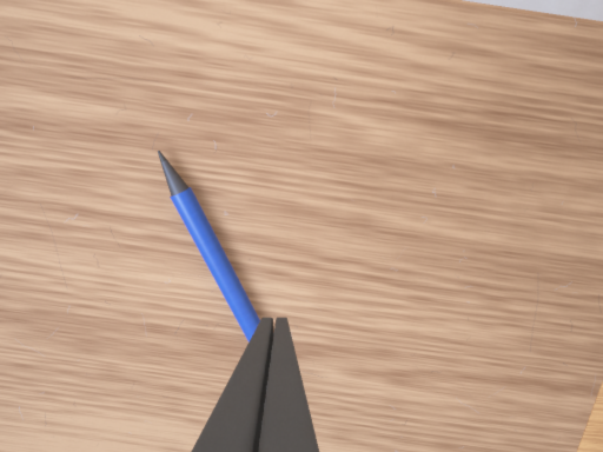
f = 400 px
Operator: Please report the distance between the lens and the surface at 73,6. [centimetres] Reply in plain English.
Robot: Close to 16.8 centimeters.
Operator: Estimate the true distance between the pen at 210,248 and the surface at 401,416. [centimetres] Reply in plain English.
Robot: Around 14.8 centimeters, point to point.
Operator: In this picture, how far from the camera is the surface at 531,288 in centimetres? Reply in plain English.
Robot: It's 20.3 centimeters away.
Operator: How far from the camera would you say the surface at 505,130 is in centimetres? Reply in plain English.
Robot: The surface at 505,130 sits about 17.9 centimeters away.
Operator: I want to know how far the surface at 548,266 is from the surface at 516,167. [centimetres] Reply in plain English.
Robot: approx 5.5 centimeters
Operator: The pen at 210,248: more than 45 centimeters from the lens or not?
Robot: no
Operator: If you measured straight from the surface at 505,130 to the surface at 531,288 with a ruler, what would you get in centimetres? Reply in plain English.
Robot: Estimated: 8.3 centimeters.
